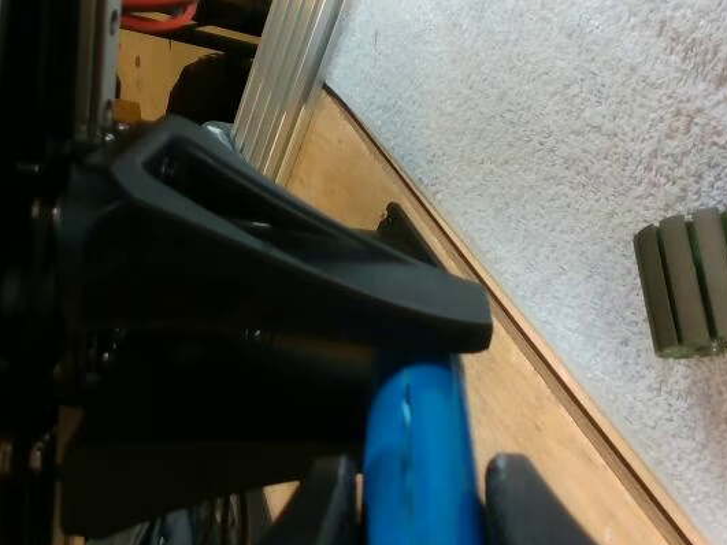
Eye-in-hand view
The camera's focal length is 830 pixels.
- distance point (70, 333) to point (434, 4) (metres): 0.347
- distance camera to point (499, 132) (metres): 0.395
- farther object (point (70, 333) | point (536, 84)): point (536, 84)
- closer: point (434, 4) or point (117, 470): point (117, 470)
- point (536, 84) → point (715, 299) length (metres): 0.157
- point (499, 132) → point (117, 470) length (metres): 0.282
